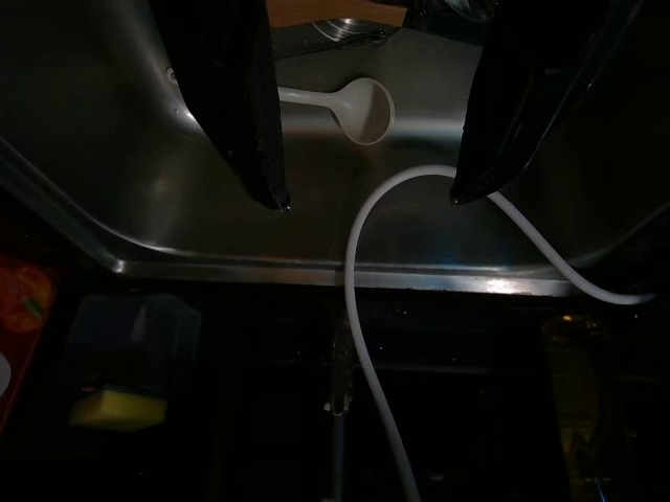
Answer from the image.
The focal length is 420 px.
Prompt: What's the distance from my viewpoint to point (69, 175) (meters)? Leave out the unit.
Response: 0.360

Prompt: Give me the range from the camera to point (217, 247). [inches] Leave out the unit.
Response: 18.4

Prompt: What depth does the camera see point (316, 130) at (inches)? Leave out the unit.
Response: 20.0

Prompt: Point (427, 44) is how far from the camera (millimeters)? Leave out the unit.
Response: 428

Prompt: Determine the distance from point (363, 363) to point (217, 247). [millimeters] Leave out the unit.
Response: 206

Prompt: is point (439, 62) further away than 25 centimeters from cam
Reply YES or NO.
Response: YES

